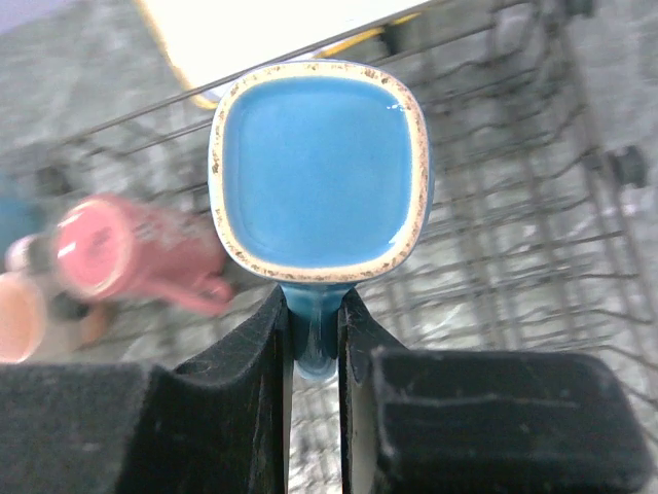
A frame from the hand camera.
[request] Guess how far the dish rack is from the lens.
[reply] Close to 35.1 cm.
[request] Report the depth value at the pink cup seen at column 119, row 247.
[reply] Its depth is about 30.8 cm.
[request] What's the depth to the teal mug seen at column 321, row 177?
[reply] Roughly 9.5 cm from the viewpoint.
[request] To grasp the teal mug seen at column 321, row 177, what opening width is needed?
[reply] 5.0 cm wide.
[request] Grasp planning: width of the pink cup seen at column 119, row 247?
[reply] 7.4 cm, roughly.
